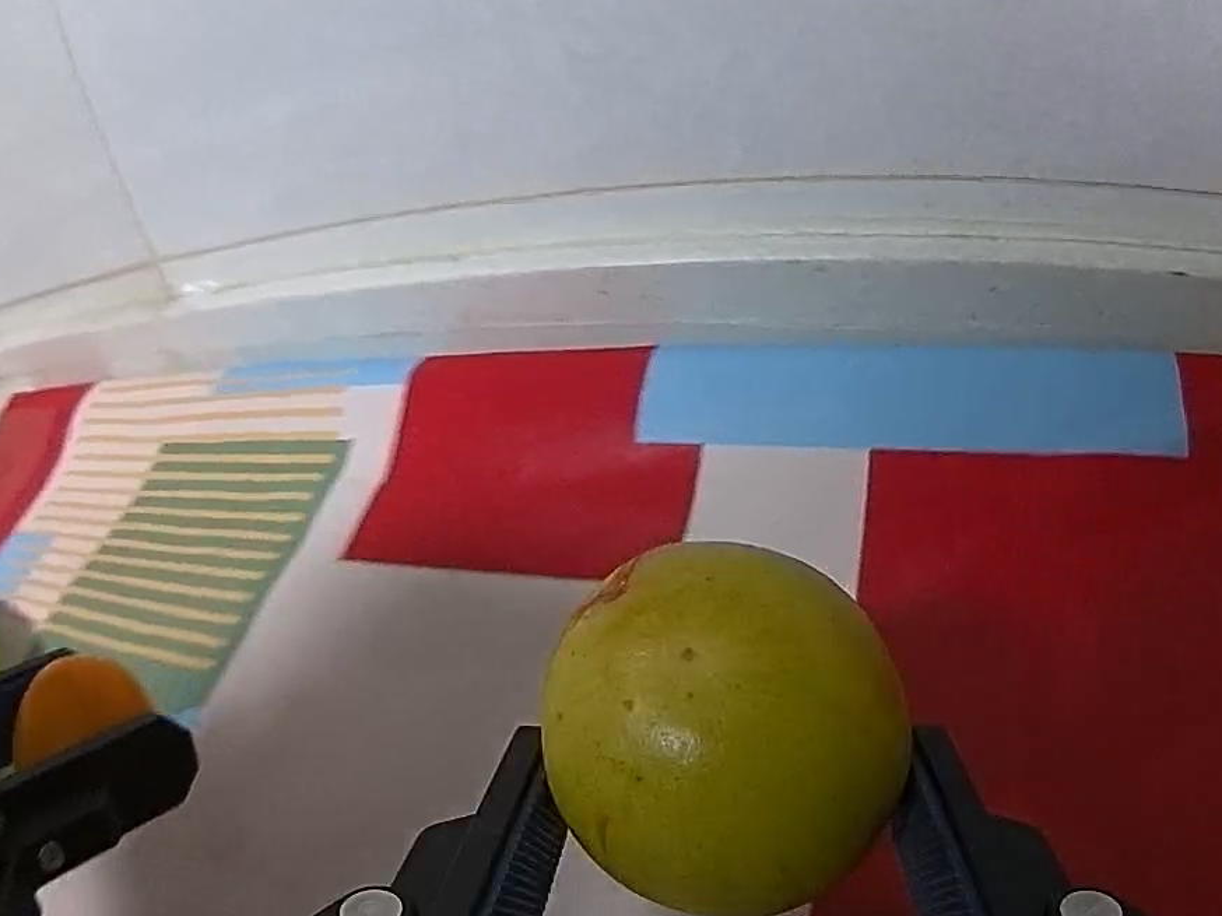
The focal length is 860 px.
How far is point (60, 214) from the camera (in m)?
0.292
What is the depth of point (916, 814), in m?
0.098
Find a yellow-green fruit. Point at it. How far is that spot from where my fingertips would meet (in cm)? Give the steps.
Where the fingertips would meet: pixel (735, 750), depth ≈ 12.9 cm
Yellow-green fruit: pixel (727, 722), depth ≈ 8.8 cm
Ahead = object depth − fingertip depth = 8.8 − 12.9 = -4.1 cm
Right of the fingertips ≈ -0.1 cm
Down from the fingertips ≈ -1.5 cm
Total distance = √(ahead² + right² + down²) = √((-4.1)² + (-0.1)² + (-1.5)²) = 4.4 cm
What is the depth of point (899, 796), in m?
0.103
